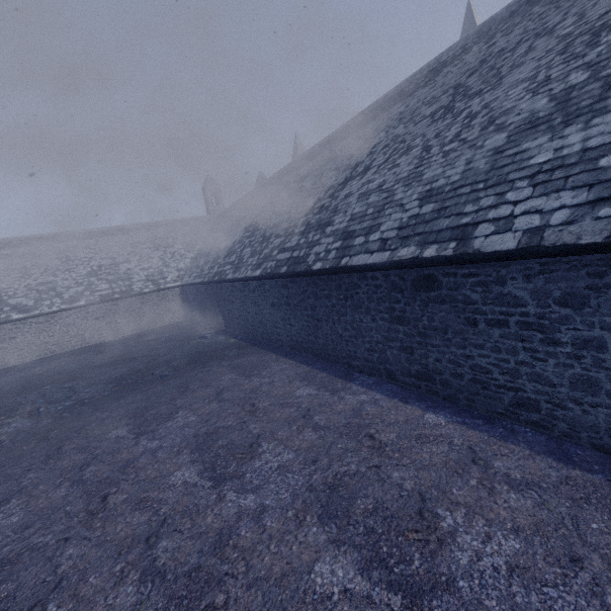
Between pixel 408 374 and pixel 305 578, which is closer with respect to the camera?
pixel 305 578

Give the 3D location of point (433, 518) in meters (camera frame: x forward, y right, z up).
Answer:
(3.78, 1.55, -2.57)

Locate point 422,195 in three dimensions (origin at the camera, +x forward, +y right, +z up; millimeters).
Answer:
(6804, 2528, 2376)

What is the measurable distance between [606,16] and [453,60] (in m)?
5.36

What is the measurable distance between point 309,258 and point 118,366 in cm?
1111

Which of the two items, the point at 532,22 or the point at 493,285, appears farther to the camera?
the point at 532,22

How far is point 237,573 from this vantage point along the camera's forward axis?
3.60 metres

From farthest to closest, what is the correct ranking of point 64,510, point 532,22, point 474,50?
point 474,50, point 532,22, point 64,510

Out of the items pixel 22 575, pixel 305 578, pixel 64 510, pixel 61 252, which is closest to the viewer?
pixel 305 578

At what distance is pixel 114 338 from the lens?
23.5m

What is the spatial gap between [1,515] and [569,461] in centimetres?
908

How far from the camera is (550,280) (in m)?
4.24

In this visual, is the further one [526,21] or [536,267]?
[526,21]

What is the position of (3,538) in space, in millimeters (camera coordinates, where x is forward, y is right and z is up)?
(4955, -4709, -3631)

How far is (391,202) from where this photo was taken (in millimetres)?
7654

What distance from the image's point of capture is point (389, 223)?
23.6 feet

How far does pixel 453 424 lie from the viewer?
5486 millimetres

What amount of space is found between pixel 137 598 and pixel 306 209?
11.5 metres

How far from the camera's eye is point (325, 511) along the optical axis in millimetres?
4204

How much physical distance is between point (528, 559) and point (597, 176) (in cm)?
457

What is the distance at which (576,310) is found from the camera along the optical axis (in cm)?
408

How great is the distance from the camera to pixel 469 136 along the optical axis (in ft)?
22.0

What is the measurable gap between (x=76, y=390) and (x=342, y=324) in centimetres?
1082
